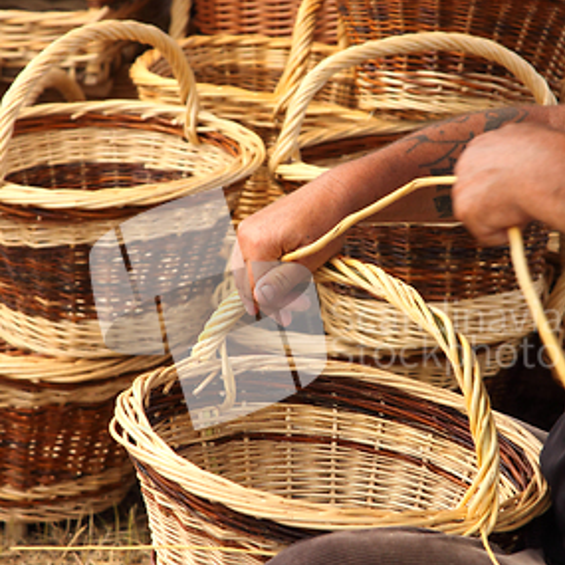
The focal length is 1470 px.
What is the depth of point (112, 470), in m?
1.941
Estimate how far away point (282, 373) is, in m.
1.663
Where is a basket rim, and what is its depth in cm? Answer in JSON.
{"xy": [270, 502], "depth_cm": 132.3}
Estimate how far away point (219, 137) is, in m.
1.965
